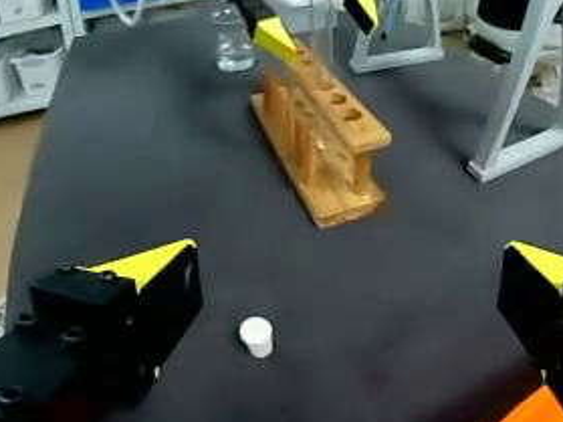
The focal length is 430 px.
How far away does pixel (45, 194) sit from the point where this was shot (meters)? 0.433
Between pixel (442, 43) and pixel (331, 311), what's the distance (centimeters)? 274.5
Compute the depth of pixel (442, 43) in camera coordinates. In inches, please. 100.9
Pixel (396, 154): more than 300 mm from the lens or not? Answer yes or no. Yes
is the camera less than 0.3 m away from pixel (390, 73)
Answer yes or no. No
